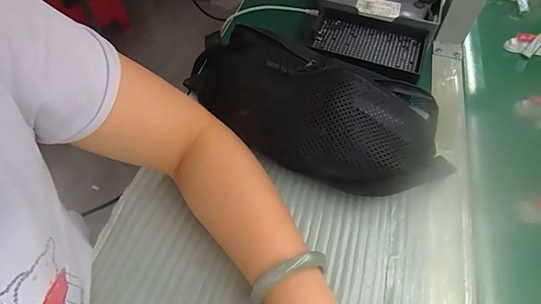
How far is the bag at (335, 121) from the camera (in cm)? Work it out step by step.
Endpoints: (192, 70), (454, 168)
Actual span ≈ 29.3 cm
Span in pixels = sqrt((454 - 192)^2 + (168 - 70)^2) = 280 px
Focal length ≈ 360 px
Distance = focal length * actual span / span in pixels = 360 * 29.3 / 280 = 37.7 cm
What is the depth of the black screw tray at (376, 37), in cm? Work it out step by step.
Endpoints: (314, 25), (423, 59)
Actual span ≈ 14.1 cm
Span in pixels = sqrt((423 - 314)^2 + (59 - 25)^2) = 114 px
Distance = focal length * actual span / span in pixels = 360 * 14.1 / 114 = 44.5 cm
